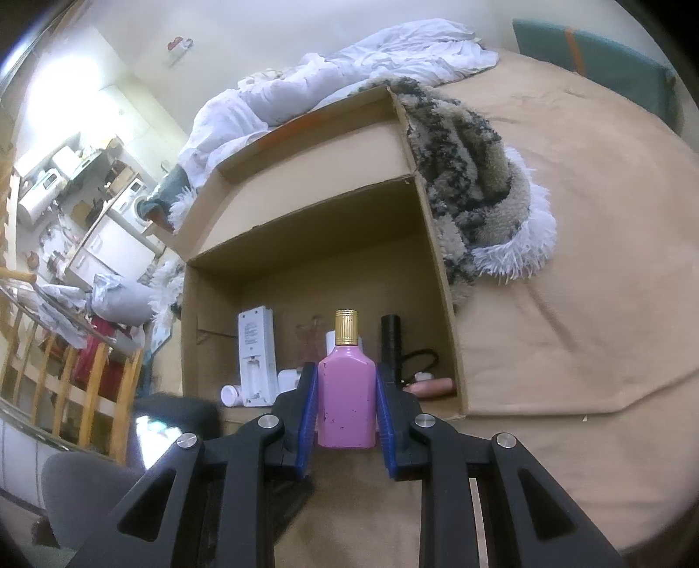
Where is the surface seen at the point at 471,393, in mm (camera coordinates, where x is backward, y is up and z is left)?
(-221, -83, -114)

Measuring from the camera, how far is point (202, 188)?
0.33 m

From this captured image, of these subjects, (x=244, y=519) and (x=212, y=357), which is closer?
(x=244, y=519)

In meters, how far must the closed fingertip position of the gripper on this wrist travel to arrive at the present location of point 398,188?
0.15

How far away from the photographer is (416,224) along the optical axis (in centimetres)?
25.8

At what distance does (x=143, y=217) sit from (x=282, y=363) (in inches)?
20.18

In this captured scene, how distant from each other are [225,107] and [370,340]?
2.297 feet

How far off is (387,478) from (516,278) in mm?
242

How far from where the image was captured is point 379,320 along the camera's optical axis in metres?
0.28

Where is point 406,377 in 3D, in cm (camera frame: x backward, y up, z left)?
(-25.4, -7.3, -5.8)

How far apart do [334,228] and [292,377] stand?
167mm

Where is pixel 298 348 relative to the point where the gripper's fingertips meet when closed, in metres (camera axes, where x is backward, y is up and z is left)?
(-0.184, -0.018, 0.060)

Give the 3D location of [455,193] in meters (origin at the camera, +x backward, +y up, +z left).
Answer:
(-0.276, 0.127, -0.125)

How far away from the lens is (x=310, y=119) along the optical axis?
0.981ft

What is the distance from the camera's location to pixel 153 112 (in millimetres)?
2092

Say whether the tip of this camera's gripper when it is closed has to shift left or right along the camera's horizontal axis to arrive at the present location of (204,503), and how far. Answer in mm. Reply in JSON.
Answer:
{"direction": "left", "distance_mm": 41}

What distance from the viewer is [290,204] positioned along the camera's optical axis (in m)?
0.24

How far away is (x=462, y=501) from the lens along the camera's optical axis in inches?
1.78

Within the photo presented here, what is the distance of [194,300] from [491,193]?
1.264 ft

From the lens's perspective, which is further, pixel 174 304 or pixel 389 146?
pixel 174 304

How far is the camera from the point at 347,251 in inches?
12.18

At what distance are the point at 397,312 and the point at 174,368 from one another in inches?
54.50

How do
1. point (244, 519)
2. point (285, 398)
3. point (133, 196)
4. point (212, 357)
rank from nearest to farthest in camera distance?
point (244, 519) < point (285, 398) < point (212, 357) < point (133, 196)

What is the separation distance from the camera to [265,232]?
0.25 metres

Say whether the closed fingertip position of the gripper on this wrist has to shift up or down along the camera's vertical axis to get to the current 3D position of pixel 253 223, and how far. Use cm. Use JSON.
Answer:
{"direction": "up", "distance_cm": 11.5}

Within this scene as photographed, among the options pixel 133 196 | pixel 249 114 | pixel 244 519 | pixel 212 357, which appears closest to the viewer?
pixel 244 519
